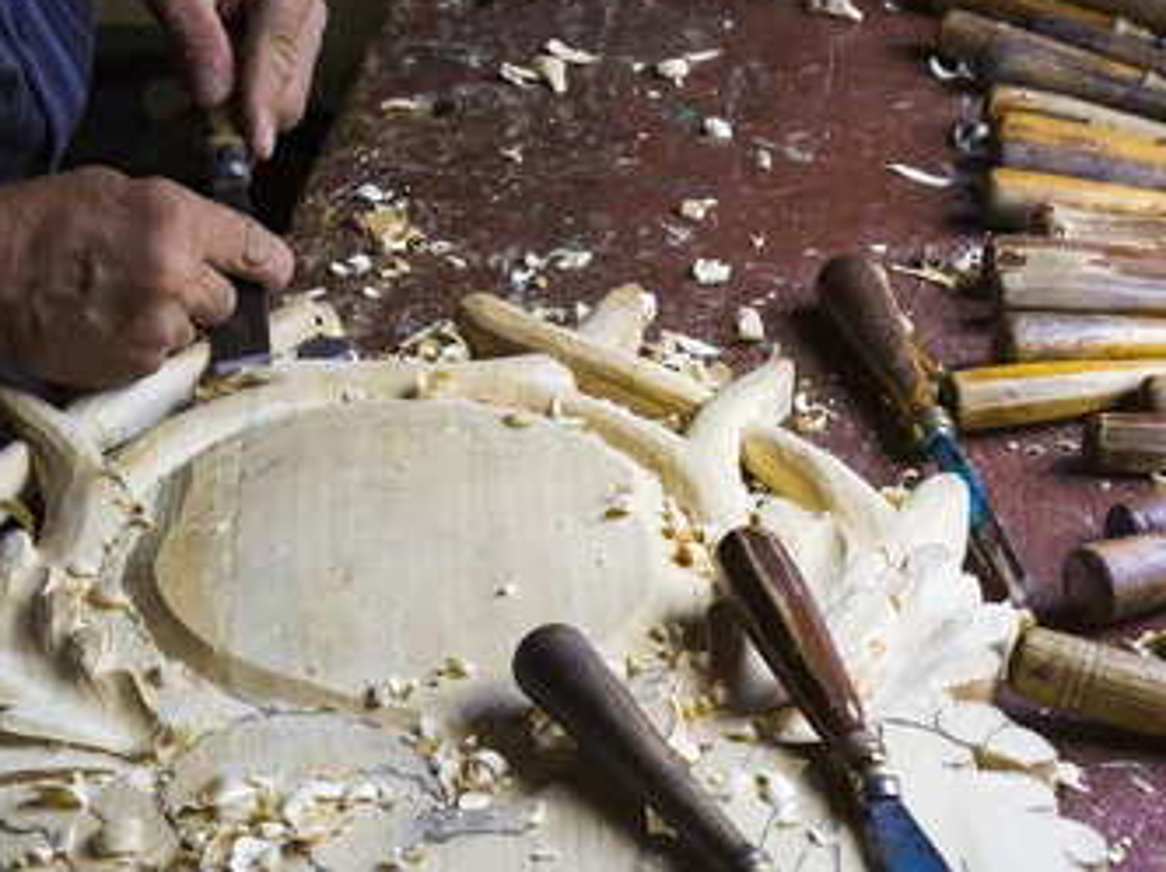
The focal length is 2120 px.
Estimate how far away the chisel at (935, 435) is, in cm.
157.6
